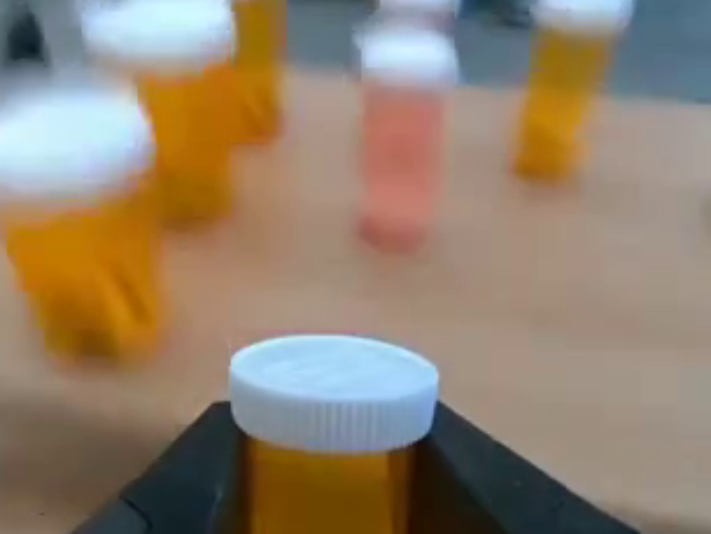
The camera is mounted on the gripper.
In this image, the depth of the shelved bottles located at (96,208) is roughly 177 millimeters.
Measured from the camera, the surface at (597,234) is 265 millimeters away.
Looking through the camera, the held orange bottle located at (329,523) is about 91 millimeters away.
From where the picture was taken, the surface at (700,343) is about 229 millimeters away.
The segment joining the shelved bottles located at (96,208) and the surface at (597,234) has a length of 166 millimeters.
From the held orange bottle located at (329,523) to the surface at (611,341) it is 156 millimeters.
